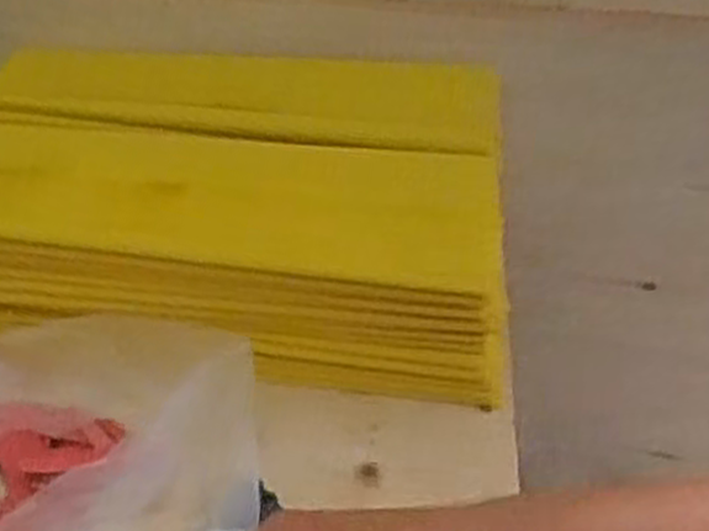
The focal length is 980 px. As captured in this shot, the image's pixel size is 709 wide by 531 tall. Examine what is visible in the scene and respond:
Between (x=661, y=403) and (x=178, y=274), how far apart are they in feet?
1.66

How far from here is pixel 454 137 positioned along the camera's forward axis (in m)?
0.65

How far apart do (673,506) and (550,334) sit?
490 mm

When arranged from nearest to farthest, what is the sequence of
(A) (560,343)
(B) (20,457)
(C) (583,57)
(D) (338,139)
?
(B) (20,457) < (D) (338,139) < (C) (583,57) < (A) (560,343)

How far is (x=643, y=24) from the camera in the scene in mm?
757

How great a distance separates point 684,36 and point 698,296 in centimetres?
20.9

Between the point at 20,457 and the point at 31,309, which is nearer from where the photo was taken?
the point at 20,457

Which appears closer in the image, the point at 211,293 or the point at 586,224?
the point at 211,293

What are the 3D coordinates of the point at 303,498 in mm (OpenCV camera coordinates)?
(-26, 114, 487)

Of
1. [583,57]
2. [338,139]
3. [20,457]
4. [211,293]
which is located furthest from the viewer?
[583,57]

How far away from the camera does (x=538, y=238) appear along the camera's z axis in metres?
0.81

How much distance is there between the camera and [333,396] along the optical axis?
55.2 cm

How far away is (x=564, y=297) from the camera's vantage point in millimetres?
823

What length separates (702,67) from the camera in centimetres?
77.6

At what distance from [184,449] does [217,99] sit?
0.28 meters

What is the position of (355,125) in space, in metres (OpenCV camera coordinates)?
(0.000, -0.091, 0.638)

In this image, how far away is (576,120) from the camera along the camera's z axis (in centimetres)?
77.6

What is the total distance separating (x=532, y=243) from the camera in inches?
31.80

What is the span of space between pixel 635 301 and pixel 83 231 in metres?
0.48

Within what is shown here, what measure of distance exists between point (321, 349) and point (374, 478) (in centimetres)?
7.9

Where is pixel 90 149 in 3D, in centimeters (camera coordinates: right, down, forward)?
(-16.7, -7.3, 60.3)

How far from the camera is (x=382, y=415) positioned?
1.805 feet

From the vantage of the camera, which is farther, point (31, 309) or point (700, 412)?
point (700, 412)
